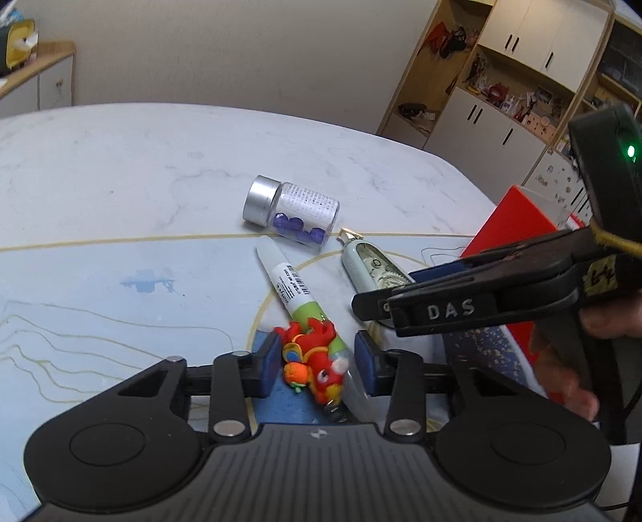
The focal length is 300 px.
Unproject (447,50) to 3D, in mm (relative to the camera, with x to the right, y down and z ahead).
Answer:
(1289, -2166, 2209)

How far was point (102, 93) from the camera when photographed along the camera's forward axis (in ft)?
2.272

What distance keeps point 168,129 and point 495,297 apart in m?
0.377

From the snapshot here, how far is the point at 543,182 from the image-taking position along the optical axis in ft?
4.991

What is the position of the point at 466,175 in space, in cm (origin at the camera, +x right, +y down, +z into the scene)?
(117.3, -73.1, 208.4)

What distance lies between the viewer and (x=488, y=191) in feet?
6.332

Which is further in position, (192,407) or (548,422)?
(192,407)

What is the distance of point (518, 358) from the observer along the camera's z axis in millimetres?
234

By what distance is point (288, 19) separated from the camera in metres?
0.766

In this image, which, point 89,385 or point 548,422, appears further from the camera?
point 89,385

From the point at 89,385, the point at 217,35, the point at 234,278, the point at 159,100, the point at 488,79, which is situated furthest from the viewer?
the point at 488,79

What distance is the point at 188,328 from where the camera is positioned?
0.159 m

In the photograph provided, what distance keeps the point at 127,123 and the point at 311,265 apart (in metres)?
0.308

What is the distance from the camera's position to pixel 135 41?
0.621 m

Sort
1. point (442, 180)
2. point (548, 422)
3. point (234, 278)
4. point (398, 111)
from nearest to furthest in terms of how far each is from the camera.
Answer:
1. point (548, 422)
2. point (234, 278)
3. point (442, 180)
4. point (398, 111)

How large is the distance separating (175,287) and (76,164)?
19.6cm

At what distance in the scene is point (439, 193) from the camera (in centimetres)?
44.4

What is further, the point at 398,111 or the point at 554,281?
the point at 398,111

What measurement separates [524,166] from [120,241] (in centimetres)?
224.7

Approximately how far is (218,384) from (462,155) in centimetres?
251.4

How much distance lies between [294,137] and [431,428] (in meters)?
0.387

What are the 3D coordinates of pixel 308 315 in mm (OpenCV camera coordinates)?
(-5, 27, 171)

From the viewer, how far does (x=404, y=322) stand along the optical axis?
0.447 ft
